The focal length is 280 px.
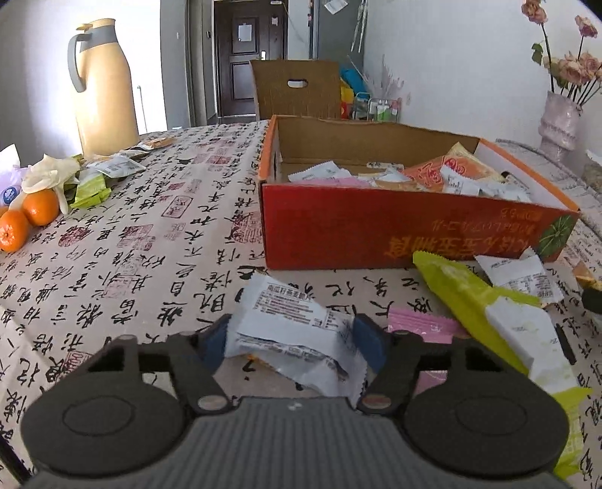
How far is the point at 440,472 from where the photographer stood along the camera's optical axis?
0.035 metres

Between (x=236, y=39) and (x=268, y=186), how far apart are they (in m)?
4.822

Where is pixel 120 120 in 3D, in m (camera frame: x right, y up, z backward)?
(-0.359, 0.268, -0.449)

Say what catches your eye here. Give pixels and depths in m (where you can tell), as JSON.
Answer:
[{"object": "yellow thermos jug", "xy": [103, 87], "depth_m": 0.383}, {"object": "red cardboard box", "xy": [376, 229], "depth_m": 0.184}, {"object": "white snack packet", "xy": [289, 320], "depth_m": 0.140}, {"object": "pale glove", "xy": [49, 174]}, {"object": "pink packet", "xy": [421, 325], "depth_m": 0.153}, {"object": "tablecloth", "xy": [143, 240], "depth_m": 0.236}]

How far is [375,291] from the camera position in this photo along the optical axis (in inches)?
7.59

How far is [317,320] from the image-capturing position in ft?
0.468

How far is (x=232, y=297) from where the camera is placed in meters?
0.186

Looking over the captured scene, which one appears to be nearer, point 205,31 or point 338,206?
point 338,206

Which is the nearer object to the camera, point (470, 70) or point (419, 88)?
point (470, 70)

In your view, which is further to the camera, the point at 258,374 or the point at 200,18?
the point at 200,18

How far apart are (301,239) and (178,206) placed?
0.555 feet

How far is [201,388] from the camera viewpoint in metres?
0.064

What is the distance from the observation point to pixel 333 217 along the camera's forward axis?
0.178 metres

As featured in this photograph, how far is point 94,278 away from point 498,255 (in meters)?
0.354

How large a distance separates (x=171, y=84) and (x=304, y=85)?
6.734 feet

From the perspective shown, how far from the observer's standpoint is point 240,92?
4.014m

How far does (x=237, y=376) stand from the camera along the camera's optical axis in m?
0.140

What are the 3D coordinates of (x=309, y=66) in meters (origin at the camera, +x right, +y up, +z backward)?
(0.060, 0.797, -1.016)
